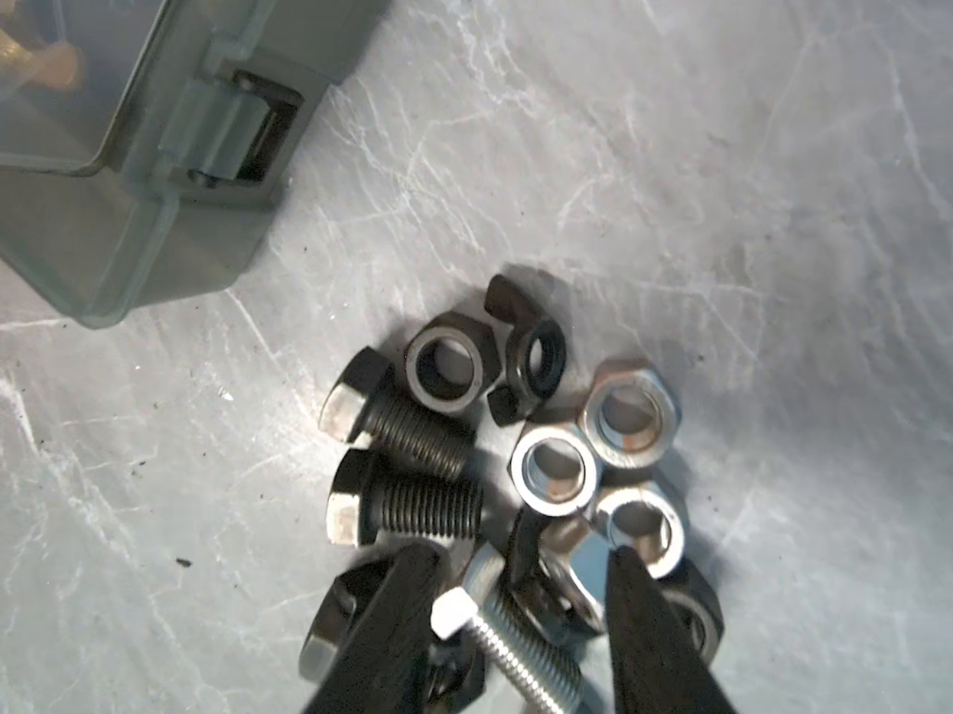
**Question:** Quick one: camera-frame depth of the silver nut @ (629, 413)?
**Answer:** 0.137 metres

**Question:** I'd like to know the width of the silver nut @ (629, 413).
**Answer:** 0.023 metres

